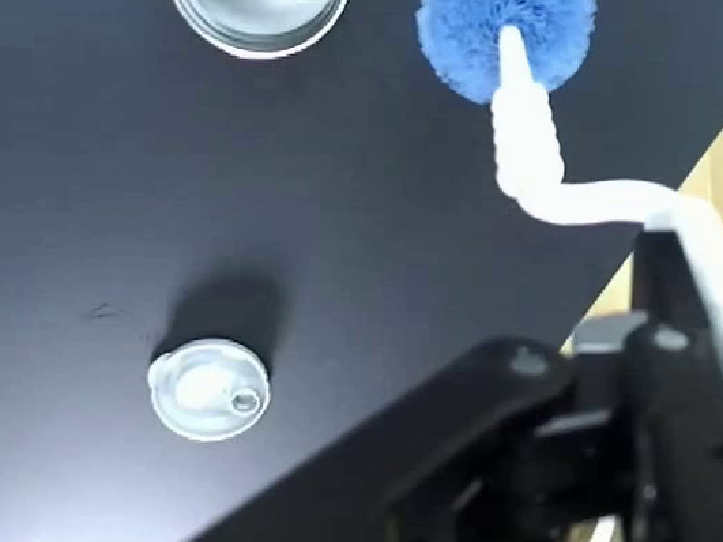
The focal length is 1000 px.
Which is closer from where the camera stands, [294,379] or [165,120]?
[165,120]

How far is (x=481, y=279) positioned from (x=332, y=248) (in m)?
0.13

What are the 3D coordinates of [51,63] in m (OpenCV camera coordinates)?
(-0.206, -0.142, 0.715)

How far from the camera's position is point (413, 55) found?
0.75 metres

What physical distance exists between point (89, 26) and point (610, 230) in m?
0.45

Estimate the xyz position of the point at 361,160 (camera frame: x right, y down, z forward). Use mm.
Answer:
(1, -87, 786)

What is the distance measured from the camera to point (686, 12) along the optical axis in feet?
2.54

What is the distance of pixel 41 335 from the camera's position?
0.81 m

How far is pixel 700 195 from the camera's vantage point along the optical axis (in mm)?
1718

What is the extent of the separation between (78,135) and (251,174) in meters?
0.12

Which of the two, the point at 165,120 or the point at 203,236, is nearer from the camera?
the point at 165,120

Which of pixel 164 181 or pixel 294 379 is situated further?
pixel 294 379

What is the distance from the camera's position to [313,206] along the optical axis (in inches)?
31.39

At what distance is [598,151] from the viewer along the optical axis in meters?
0.82

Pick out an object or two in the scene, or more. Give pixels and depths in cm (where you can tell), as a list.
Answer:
- brush (523, 139)
- pale round lid (199, 390): 83.7 cm

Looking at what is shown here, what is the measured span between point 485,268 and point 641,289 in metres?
0.71

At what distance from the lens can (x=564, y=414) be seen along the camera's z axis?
0.12m

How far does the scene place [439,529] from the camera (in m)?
0.10
